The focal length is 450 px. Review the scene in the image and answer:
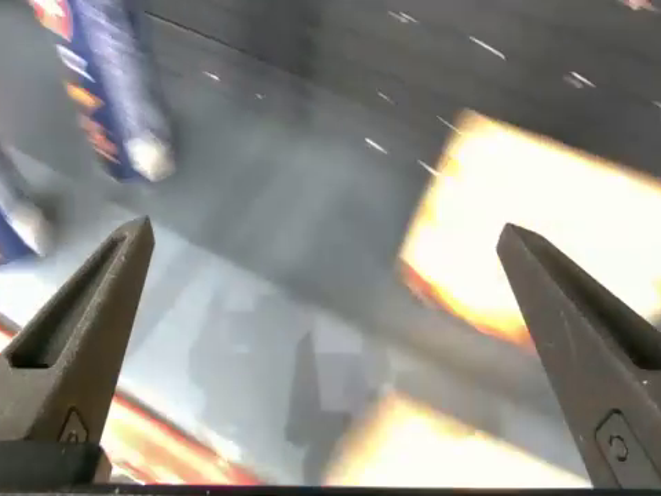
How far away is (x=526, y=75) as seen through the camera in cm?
31.7

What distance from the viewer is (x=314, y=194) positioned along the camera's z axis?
1.370 ft

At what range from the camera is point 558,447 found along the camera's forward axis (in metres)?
0.318

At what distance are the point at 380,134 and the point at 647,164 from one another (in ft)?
0.664

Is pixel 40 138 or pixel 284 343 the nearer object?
pixel 284 343

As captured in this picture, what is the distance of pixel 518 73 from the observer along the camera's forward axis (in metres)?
0.320

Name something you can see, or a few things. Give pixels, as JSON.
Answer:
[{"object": "yellow box", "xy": [561, 236]}]

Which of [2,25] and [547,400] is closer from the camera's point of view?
[547,400]

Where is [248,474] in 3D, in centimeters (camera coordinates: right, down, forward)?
(-5.1, 14.3, 28.1)

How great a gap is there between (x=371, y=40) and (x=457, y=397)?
27.8 cm

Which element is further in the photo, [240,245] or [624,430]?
[240,245]

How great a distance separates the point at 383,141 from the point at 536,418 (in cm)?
25.7

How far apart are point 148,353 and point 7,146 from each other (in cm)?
26.9

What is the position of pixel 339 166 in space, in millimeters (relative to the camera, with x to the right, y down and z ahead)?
(9, -78, 433)

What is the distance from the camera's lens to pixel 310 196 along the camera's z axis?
416 mm

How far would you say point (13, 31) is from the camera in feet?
1.673

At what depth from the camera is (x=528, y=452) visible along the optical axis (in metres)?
0.311

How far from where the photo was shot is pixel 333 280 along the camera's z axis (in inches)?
14.63
